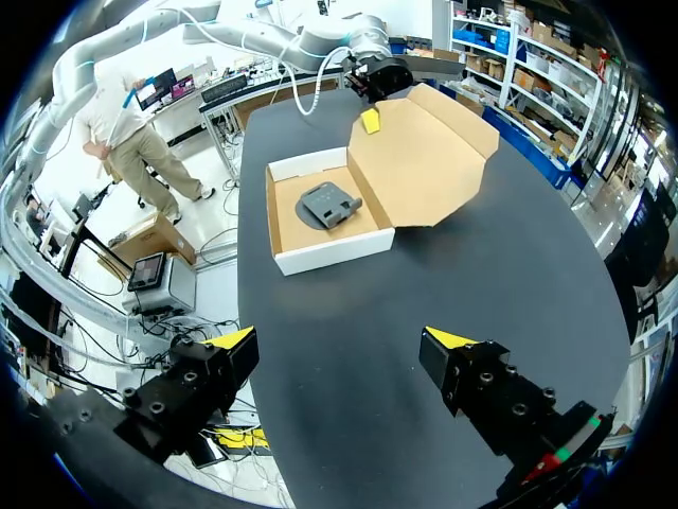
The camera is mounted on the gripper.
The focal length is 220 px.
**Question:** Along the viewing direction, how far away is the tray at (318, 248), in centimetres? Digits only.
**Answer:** 24.6

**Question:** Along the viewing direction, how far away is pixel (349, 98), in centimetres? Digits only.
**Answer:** 60.4

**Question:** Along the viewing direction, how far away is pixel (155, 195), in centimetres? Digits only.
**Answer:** 129.1

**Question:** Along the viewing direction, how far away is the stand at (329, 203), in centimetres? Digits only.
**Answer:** 30.6

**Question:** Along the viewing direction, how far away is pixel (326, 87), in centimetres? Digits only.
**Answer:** 126.4

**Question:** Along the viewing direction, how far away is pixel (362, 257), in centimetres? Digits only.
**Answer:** 27.7

